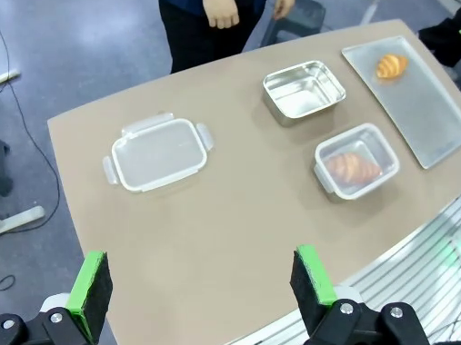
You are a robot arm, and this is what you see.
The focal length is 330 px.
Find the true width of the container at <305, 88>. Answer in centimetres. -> 12.3
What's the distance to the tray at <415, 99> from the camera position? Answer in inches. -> 31.7
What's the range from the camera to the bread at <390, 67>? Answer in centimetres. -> 79.8
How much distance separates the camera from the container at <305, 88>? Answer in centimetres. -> 79.0
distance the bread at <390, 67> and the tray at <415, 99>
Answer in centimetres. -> 12.1
